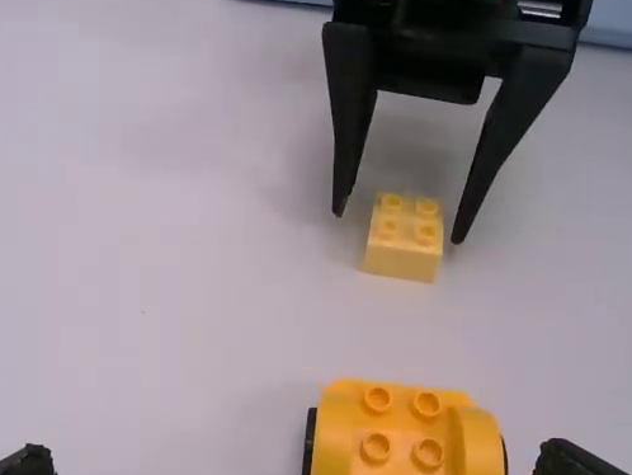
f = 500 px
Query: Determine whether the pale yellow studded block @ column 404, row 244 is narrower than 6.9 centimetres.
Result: Yes
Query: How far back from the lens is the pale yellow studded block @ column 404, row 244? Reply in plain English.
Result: In this image, the depth of the pale yellow studded block @ column 404, row 244 is roughly 8 inches.
